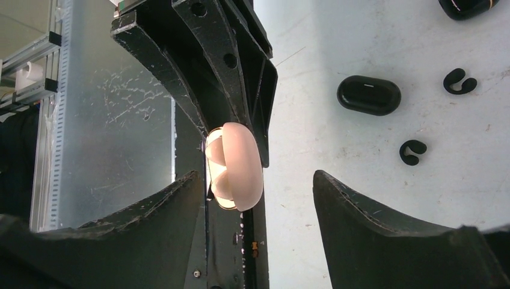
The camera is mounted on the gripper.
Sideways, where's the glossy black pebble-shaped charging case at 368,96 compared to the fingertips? About 12.1 cm right, I think.
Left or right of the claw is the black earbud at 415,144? Right, as far as I can tell.
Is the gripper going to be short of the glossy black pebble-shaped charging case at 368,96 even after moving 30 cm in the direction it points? no
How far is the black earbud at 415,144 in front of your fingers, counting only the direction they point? About 8.7 cm along the axis.
